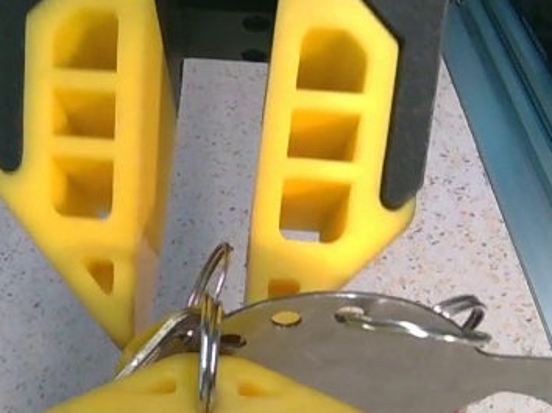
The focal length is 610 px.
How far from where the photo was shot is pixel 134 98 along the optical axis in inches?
3.67

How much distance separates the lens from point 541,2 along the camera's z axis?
1.295ft

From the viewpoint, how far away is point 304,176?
0.095 m

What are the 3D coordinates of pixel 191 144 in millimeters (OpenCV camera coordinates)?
(-63, -46, 446)

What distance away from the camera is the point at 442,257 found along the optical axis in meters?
0.333

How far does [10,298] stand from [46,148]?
1.135 ft

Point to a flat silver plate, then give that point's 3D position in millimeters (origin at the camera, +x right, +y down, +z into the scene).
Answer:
[434, 382], at (25, 28, 103)

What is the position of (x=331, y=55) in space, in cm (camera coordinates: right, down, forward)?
(0.9, -2.5, 9.9)

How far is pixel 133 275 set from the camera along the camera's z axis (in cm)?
9.6

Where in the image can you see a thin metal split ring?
[211,278]

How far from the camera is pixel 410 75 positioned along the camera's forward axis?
0.095m

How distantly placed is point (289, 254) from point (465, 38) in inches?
15.32

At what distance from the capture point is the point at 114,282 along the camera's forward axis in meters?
0.097

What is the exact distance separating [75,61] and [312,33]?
0.040 m

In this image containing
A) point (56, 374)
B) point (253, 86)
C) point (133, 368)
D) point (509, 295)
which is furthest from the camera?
point (253, 86)

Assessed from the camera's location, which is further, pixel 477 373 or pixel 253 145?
pixel 253 145

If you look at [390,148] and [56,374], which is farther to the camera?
[56,374]

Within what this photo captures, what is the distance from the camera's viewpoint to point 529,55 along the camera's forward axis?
16.03 inches

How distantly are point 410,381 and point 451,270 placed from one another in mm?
234
